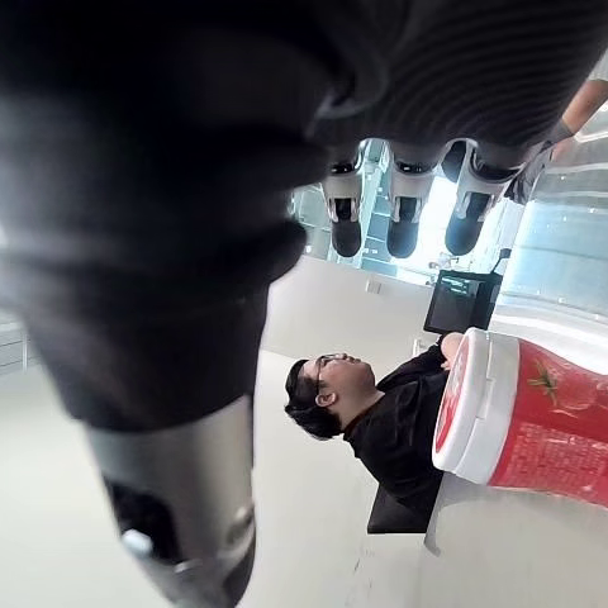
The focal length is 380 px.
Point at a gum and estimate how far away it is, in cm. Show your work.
Pixel: (584, 423)
Endpoints: (571, 498), (607, 375)
Span in pixels = sqrt((607 - 571)^2 + (498 - 375)^2) = 128 px
True span ≈ 4.9 cm
Depth = focal length * true span / span in pixels = 380 * 4.9 / 128 = 14.5 cm
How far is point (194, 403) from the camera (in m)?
0.060
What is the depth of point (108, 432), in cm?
5.9
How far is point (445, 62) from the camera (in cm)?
6.6
